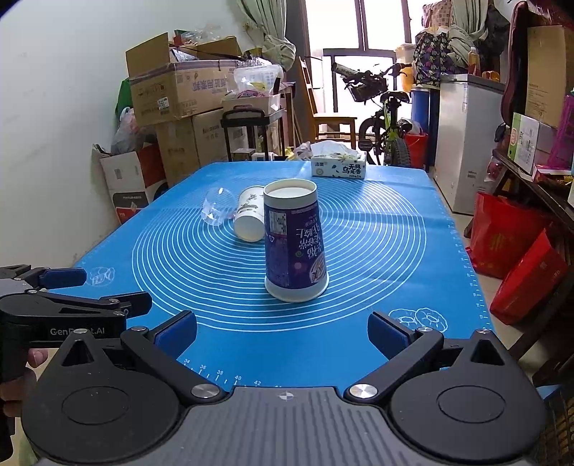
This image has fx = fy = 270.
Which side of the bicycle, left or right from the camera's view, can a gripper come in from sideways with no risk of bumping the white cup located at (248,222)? right
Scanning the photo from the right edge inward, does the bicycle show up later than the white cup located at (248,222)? no
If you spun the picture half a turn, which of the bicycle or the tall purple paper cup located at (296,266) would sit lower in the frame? the bicycle
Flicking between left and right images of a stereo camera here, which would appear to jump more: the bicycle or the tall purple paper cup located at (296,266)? the tall purple paper cup
